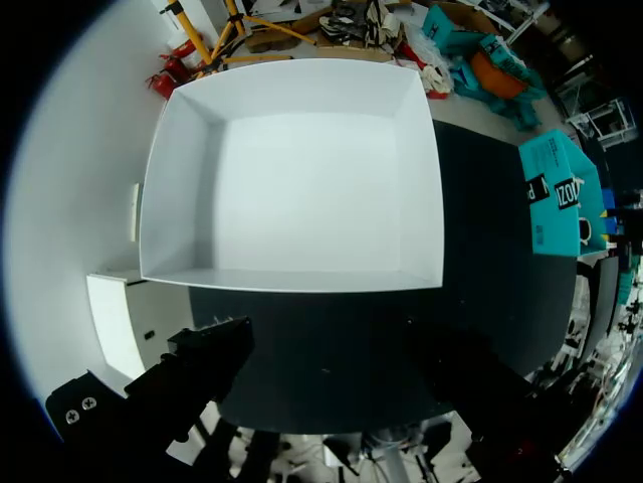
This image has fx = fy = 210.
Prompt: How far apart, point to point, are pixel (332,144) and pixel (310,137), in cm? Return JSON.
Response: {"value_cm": 4.0}

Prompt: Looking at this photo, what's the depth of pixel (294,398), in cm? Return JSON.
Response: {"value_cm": 34.7}

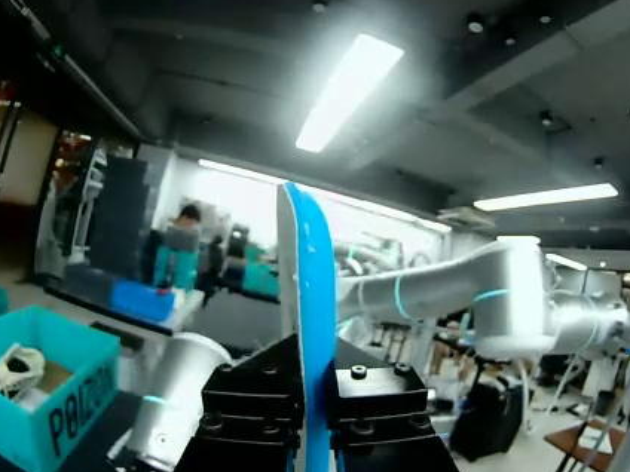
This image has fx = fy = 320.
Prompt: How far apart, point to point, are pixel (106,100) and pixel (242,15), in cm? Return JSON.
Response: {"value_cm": 225.6}

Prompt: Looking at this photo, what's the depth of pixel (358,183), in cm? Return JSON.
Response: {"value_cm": 465.4}

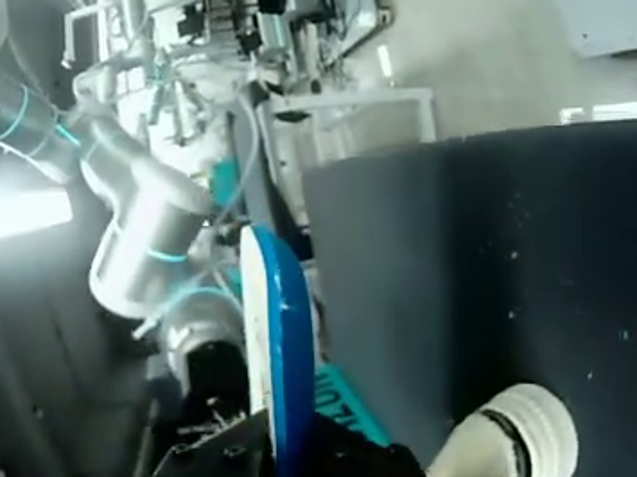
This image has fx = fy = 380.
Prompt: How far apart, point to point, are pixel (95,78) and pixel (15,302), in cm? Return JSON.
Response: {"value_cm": 249.6}

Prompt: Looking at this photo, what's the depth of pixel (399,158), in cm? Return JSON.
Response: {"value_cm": 34.2}

